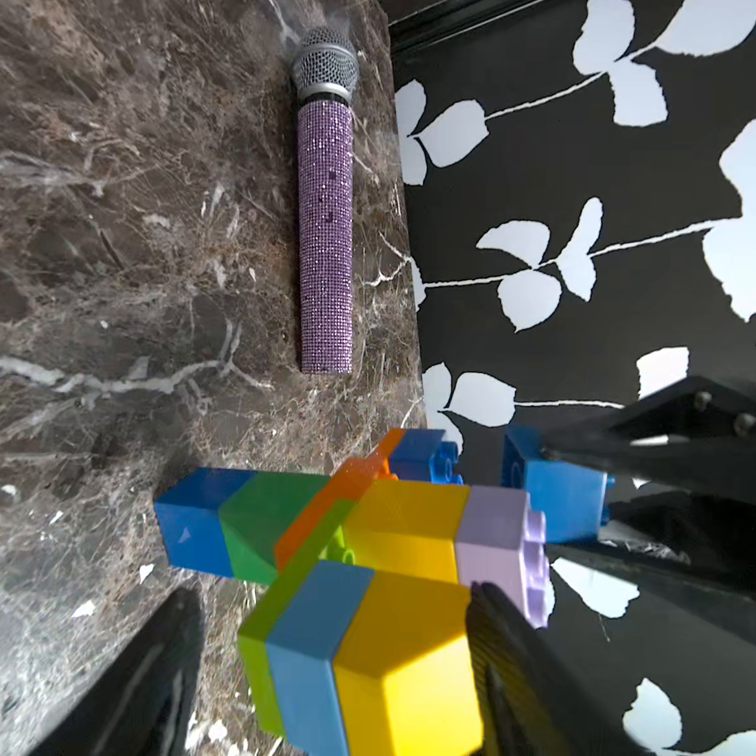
> Compare the glittery purple cylinder @ (324, 120) and the yellow block @ (401, 525): which is nearer the fingertips? Reply in plain English.
Nearer: the yellow block
